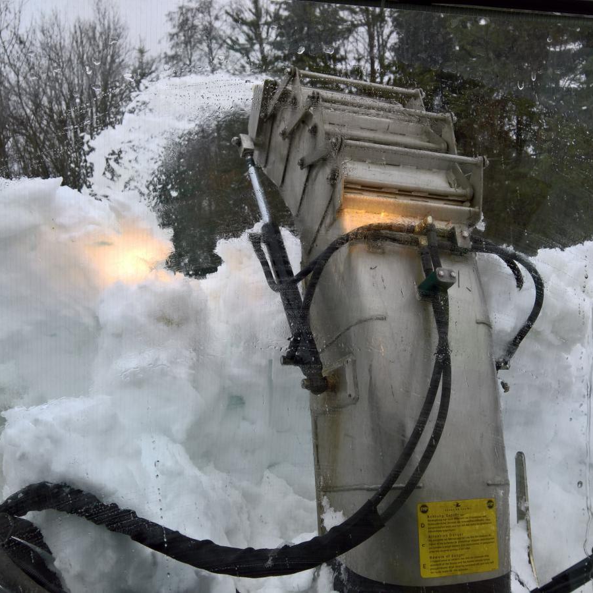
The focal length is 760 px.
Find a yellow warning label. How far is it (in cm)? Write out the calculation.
Position in the image: (457, 537)
Edges: (419, 548), (495, 527)
Apparent size = sqrt((495 - 419)**2 + (548 - 527)**2) = 79 px
True size ~ 15.7 cm
Distance = focal length * true size / apparent size = 760 * 15.7 / 79 = 151.0 cm
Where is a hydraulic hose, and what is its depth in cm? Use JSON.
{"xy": [285, 553], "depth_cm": 152.5}
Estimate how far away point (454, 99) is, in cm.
169.4
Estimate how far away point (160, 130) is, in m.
1.616
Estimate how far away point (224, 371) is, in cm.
172.9
